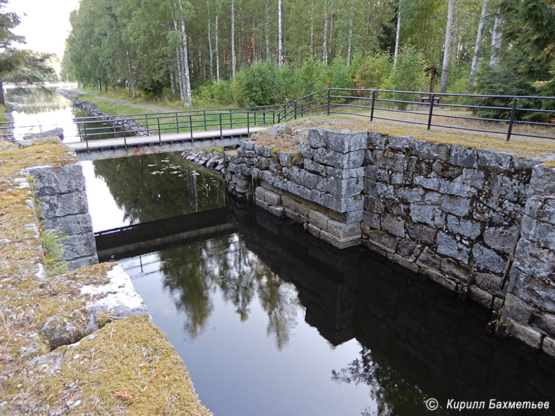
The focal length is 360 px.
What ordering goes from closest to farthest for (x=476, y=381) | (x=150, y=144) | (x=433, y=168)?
(x=476, y=381), (x=433, y=168), (x=150, y=144)

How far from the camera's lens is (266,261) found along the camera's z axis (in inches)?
347

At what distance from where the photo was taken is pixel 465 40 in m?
24.7

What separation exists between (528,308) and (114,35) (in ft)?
109

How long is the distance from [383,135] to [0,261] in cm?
718

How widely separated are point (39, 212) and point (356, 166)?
633 cm

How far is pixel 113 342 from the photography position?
1905 millimetres

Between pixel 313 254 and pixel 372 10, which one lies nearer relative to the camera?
pixel 313 254

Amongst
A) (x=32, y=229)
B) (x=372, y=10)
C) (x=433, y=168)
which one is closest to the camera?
(x=32, y=229)

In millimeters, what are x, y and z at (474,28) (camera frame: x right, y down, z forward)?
(12569, -11421, 22812)

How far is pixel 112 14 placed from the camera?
30.8 metres

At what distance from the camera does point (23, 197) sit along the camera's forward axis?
3.90m

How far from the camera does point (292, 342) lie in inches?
234

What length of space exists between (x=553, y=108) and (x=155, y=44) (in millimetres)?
26242

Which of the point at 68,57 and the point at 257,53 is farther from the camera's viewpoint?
the point at 68,57

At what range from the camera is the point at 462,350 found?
18.3 feet

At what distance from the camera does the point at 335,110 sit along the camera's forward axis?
14242 mm

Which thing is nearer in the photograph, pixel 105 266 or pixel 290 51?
pixel 105 266

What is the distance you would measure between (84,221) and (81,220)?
35 mm

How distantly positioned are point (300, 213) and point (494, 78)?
20.0ft

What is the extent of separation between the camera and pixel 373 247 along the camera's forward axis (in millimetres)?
8664

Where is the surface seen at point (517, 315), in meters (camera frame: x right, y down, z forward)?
(3.65, 1.64, 5.45)

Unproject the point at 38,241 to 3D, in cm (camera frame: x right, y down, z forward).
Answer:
(-195, 27, 292)
